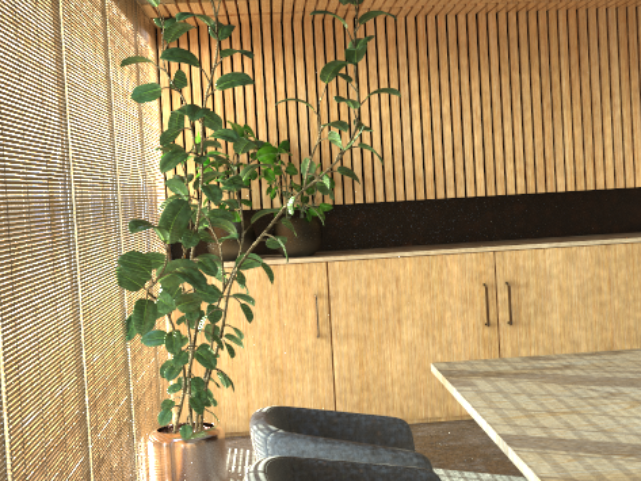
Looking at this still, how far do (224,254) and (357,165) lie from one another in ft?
4.22

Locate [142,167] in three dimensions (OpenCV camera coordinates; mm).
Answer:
(-1134, -469, 7759)

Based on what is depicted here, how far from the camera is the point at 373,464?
3.87m

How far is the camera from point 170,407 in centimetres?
701

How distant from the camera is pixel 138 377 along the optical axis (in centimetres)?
688

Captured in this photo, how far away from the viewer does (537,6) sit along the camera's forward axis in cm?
906

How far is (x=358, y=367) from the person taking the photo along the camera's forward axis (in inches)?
346

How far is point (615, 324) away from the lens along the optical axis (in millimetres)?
8857

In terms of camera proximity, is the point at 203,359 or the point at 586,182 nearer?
the point at 203,359

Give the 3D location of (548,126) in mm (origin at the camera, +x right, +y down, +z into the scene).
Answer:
(1794, -897, 9390)

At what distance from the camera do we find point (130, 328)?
645 centimetres

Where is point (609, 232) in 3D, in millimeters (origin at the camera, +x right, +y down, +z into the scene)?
(2340, -66, 9642)

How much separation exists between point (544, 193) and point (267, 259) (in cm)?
237

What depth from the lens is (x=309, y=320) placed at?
8761mm

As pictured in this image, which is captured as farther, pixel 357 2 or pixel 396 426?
pixel 357 2

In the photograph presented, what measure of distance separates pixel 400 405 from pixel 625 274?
6.35ft

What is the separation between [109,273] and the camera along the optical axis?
5.92 meters

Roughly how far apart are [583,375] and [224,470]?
2676 mm

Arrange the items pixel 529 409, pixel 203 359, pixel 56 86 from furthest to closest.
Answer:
pixel 203 359
pixel 56 86
pixel 529 409

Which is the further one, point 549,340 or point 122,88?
point 549,340

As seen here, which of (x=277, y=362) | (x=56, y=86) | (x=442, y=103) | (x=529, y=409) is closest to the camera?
(x=529, y=409)

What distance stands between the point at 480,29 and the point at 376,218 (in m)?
1.70

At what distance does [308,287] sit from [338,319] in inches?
12.4
